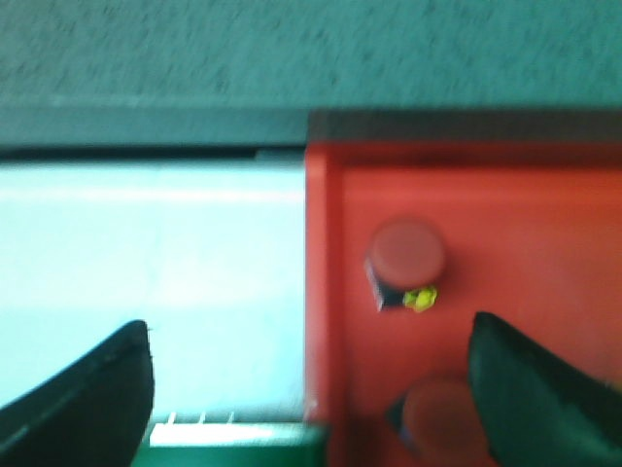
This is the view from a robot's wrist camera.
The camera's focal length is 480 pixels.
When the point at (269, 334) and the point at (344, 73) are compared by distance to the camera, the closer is the point at (344, 73).
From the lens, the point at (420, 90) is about 24.0 cm away.
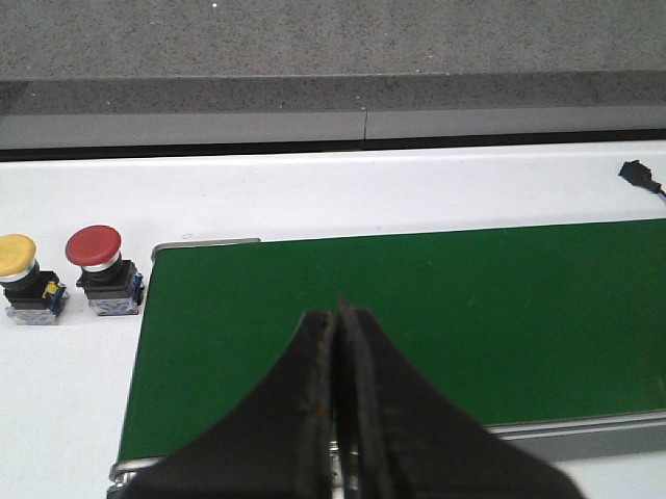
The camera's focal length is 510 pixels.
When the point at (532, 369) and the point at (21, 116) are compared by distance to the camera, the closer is the point at (532, 369).
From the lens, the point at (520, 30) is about 56.1 cm away.
